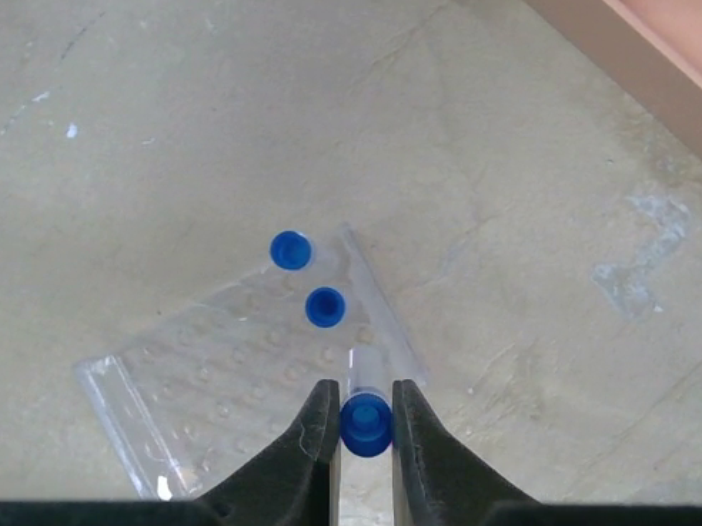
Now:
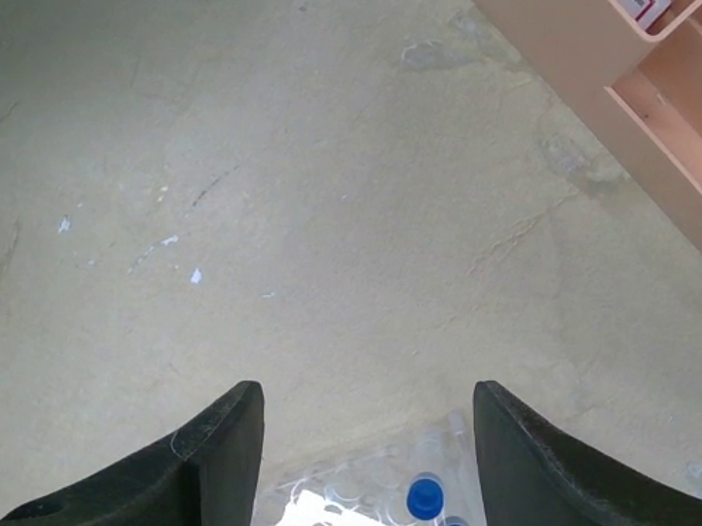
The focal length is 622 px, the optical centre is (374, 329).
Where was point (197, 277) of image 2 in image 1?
[73, 131]
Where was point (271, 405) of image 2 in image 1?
[162, 255]
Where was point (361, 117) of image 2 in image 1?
out of view
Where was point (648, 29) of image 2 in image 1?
out of view
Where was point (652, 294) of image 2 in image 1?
[536, 95]
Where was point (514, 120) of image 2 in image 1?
out of view
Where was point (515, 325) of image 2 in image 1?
[402, 142]
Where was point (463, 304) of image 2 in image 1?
[346, 127]
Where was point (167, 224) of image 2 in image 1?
[36, 80]
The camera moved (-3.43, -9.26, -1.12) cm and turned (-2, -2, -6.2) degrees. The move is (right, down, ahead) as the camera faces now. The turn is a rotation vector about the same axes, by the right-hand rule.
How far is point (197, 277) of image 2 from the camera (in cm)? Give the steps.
Same point in image 1: (73, 131)
Lens distortion: small
Corrected for the turn = (73, 131) rotated by (2, 2, 6.2) degrees = (120, 80)
Shift in y = 80 − 277 = -197 px
Pixels from centre = 80 − 329 = -249 px
Depth = (focal length × move down − pixels from centre × move ahead) / shift = (622 × (-9.26) − (-249) × (-1.12)) / (-197) = (-5759.72 − 278.88) / (-197) = -6038.6 / (-197) = 30.7 cm
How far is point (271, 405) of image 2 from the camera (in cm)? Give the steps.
Same point in image 1: (162, 255)
Lens distortion: small
Corrected for the turn = (162, 255) rotated by (2, 2, 6.2) degrees = (195, 213)
Shift in y = 213 − 405 = -192 px
Pixels from centre = 213 − 329 = -116 px
Depth = (focal length × move down − pixels from centre × move ahead) / shift = (622 × (-9.26) − (-116) × (-1.12)) / (-192) = (-5759.72 − 129.92) / (-192) = -5889.64 / (-192) = 30.7 cm
